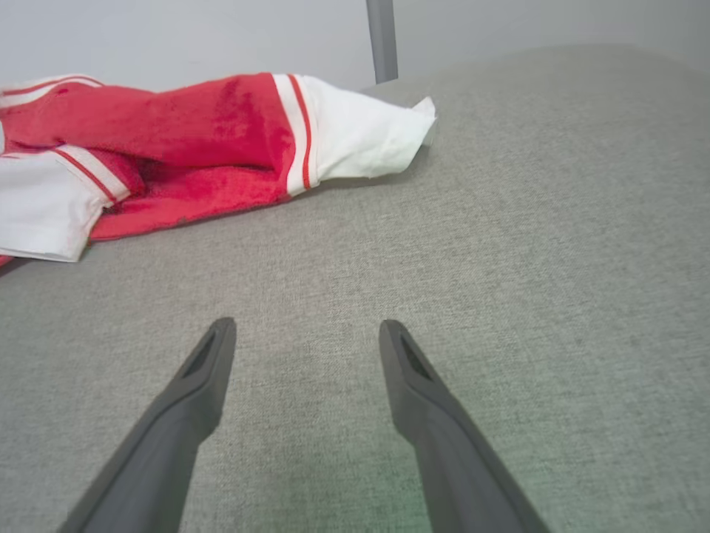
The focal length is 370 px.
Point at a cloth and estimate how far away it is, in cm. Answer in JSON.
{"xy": [236, 141], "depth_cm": 23.2}
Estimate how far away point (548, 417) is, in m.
0.12
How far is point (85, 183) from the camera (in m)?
0.24
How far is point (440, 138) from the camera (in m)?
0.24
